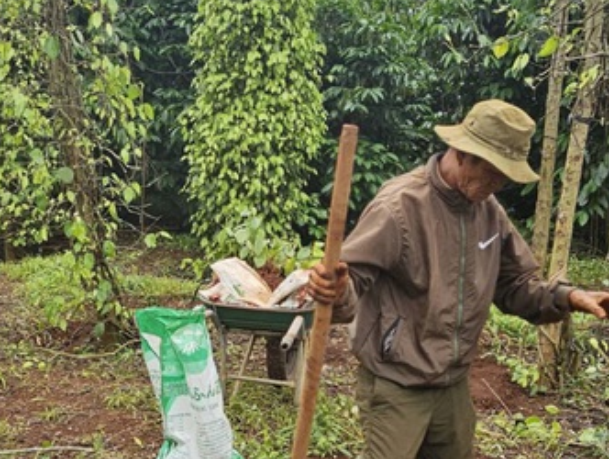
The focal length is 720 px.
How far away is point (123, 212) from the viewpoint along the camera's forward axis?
35.0 feet

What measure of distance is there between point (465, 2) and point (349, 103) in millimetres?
1841

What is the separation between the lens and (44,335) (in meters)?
5.30

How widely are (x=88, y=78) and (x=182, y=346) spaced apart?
2654 millimetres

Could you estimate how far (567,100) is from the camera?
6.51m

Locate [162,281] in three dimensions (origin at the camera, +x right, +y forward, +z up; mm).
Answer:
(-1265, 6916, -496)

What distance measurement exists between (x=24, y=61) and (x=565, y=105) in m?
5.23

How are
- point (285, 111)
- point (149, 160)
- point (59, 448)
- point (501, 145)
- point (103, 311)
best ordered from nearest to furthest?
point (501, 145), point (59, 448), point (103, 311), point (285, 111), point (149, 160)

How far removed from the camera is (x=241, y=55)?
7833 mm

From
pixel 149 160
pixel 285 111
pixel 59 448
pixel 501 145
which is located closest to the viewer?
pixel 501 145

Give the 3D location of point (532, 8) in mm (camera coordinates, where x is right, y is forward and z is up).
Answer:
(2332, 7208, 2252)

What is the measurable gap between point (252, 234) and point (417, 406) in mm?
2864

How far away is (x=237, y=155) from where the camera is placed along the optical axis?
7711mm

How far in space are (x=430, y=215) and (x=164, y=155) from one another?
763 centimetres

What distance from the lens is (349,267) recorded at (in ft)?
7.87

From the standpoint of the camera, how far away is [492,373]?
480cm

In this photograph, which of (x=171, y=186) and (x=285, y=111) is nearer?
(x=285, y=111)

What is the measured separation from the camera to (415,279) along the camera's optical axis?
2.40 meters

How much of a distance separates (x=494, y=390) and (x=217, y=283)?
1.91m

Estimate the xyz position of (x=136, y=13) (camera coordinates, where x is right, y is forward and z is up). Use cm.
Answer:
(-203, 979, 268)

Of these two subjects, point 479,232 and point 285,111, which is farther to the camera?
point 285,111

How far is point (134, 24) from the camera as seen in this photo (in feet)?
30.9

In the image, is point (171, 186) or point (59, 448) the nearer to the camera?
point (59, 448)
